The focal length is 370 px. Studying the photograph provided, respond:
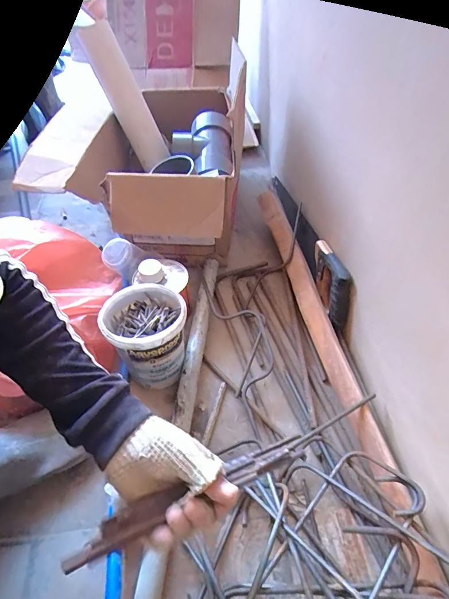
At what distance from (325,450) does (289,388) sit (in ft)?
0.369

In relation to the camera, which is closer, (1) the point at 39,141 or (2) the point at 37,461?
(2) the point at 37,461

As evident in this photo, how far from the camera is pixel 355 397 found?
1.811 ft

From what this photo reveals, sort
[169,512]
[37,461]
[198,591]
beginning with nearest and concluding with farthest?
[169,512] → [198,591] → [37,461]

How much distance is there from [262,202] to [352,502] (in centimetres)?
63.3

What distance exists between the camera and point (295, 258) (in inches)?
28.61

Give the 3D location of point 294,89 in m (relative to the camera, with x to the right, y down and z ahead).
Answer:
(0.151, -0.453, 0.794)

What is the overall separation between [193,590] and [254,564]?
0.078 m

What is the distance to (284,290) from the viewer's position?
0.737 m

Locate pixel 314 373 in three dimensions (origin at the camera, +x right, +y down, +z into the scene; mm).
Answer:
(155, 128, 634)

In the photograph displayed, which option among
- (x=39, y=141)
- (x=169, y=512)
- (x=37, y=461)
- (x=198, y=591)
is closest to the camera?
(x=169, y=512)

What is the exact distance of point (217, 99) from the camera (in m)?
0.925

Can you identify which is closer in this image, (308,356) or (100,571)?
(100,571)

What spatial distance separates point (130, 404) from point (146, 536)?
4.75 inches

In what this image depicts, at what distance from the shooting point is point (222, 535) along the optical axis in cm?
47.6

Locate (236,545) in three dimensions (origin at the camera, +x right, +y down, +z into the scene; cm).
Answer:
(1.6, 31.3, 46.7)

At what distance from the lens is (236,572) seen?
0.453 metres

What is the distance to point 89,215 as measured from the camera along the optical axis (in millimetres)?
984

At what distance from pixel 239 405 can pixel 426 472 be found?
269 mm

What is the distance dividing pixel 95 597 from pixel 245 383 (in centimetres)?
33.8

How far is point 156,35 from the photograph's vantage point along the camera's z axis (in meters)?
1.067

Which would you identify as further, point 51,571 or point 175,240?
point 175,240

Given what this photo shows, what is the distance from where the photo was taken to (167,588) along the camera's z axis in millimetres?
431
